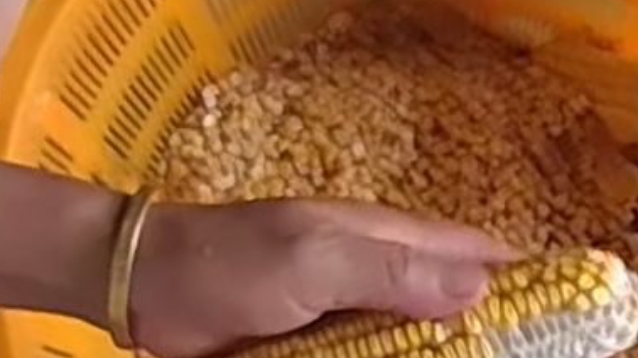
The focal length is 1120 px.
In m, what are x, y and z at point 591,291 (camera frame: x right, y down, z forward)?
(0.085, 0.035, 0.352)

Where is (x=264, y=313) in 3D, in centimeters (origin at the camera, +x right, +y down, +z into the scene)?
(-1.7, 4.2, 34.9)

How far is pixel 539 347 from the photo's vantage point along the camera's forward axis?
1.164ft

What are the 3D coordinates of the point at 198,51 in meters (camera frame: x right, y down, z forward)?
(-0.073, -0.077, 0.679)

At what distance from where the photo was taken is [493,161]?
68.8cm

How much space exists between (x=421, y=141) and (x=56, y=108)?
0.797 ft

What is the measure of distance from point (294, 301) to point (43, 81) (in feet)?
0.85

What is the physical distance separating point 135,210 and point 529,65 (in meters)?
0.43

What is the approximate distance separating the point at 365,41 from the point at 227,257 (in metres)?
0.42

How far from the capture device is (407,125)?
0.71 metres

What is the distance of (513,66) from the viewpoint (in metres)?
0.74

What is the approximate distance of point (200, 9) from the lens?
65.7 cm

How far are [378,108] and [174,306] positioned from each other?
0.36 meters

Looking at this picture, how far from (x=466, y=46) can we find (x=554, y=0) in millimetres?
65

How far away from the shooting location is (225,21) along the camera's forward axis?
683 millimetres

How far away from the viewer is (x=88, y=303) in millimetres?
374

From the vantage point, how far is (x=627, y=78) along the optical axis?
2.284ft

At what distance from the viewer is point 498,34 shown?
76.0 centimetres
